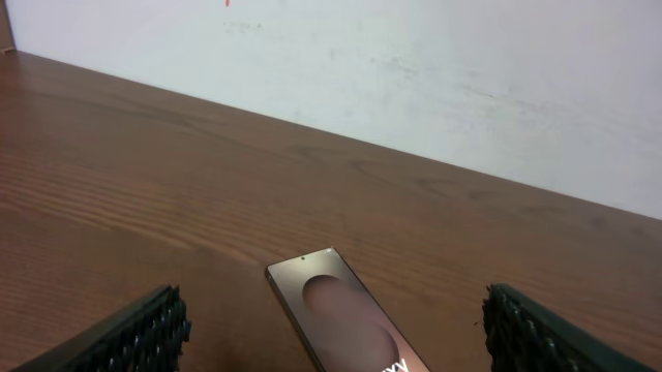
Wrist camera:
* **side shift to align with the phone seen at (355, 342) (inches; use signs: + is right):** +0.7
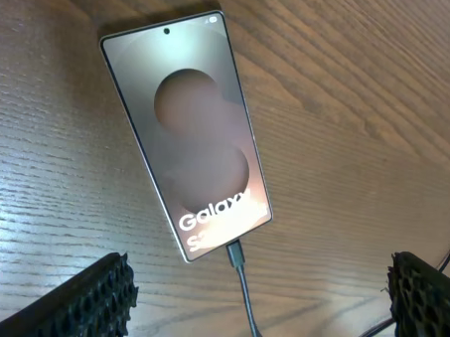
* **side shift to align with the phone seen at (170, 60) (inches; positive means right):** -2.1
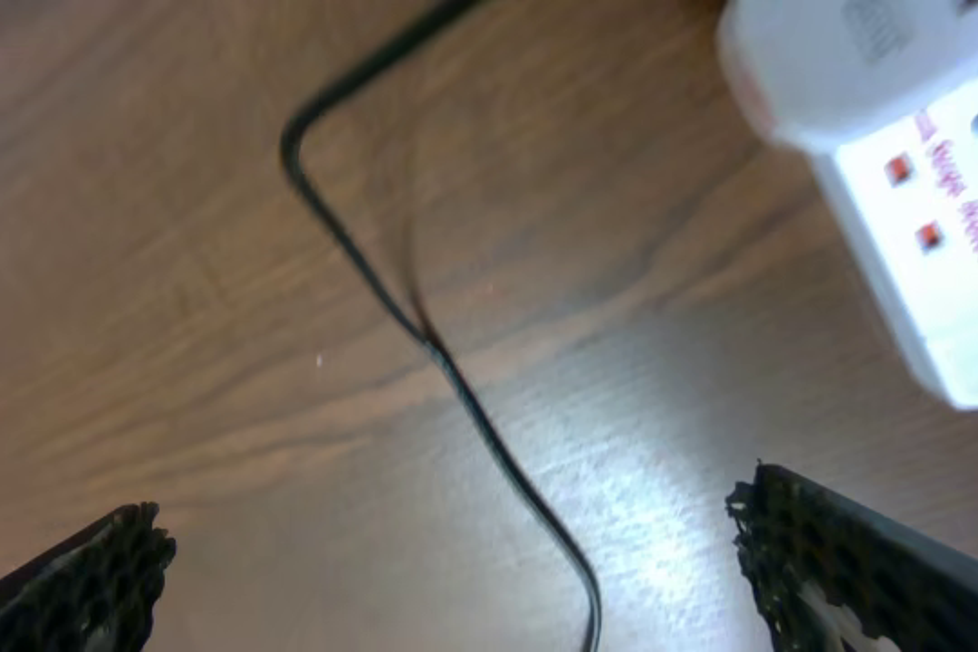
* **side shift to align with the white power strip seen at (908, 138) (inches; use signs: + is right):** +5.4
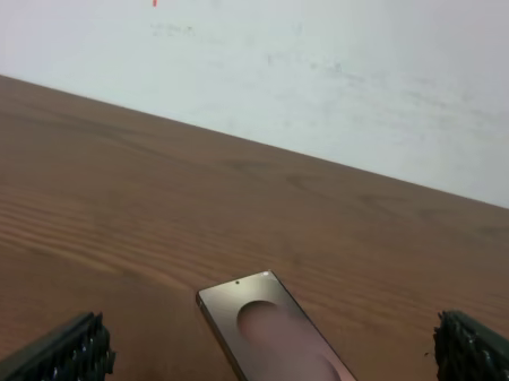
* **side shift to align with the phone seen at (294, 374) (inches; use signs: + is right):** +0.7
